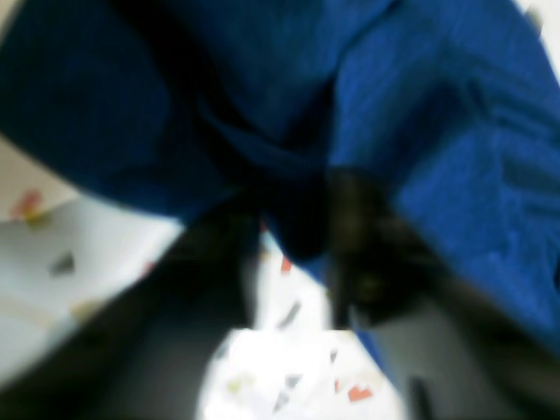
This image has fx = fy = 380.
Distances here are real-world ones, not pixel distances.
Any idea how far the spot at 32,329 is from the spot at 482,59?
Looks like 20.5 centimeters.
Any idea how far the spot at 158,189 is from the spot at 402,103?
Looks like 10.2 centimeters.
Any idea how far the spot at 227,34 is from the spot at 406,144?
Looks like 8.5 centimeters.
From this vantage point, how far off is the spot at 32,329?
Estimated at 12.1 centimeters.
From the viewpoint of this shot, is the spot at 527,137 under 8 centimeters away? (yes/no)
no
